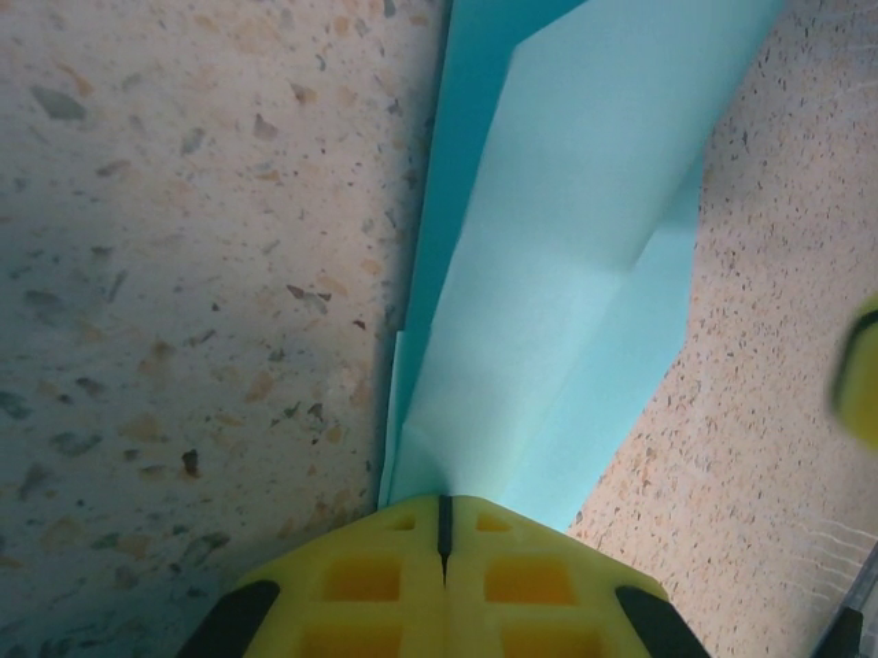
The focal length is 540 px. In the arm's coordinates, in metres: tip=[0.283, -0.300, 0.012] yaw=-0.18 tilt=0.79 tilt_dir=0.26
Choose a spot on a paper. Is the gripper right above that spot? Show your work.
Paper: pixel (543, 348)
Going straight down, the gripper lands at: (432, 516)
Offset right in the picture ≈ 0.021 m
Offset up in the picture ≈ 0.029 m
Picture right, in the arm's axes = (cos(yaw), sin(yaw)) = (cos(-0.18), sin(-0.18)) = (0.984, -0.179)
Picture up, in the arm's axes = (-sin(yaw), cos(yaw)) = (0.179, 0.984)
Move = offset right · picture right + offset up · picture up = 0.021 · (0.984, -0.179) + 0.029 · (0.179, 0.984) = (0.026, 0.025) m
Goal = tip + move = (0.283, -0.300) + (0.026, 0.025) = (0.309, -0.275) m
Length of the move = √(0.026² + 0.025²) = 0.036 m
Lined up (within 0.02 m)? 0.036 ≥ 0.02, so no
